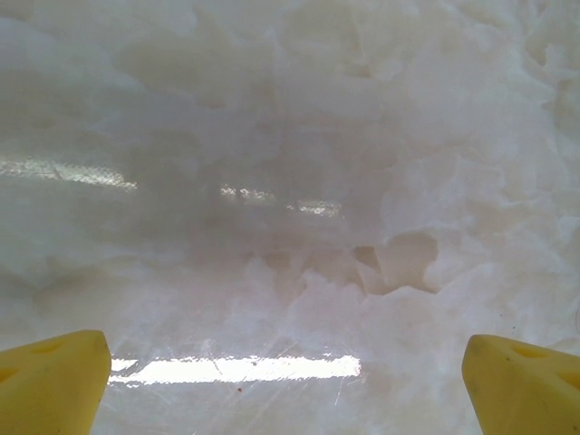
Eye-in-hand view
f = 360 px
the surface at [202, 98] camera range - 12 cm
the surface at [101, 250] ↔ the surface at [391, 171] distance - 11 cm
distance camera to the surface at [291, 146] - 13 cm
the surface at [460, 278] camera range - 16 cm
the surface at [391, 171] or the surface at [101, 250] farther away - the surface at [391, 171]
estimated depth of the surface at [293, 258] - 13 cm
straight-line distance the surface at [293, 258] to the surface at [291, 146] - 4 cm
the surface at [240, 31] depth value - 12 cm
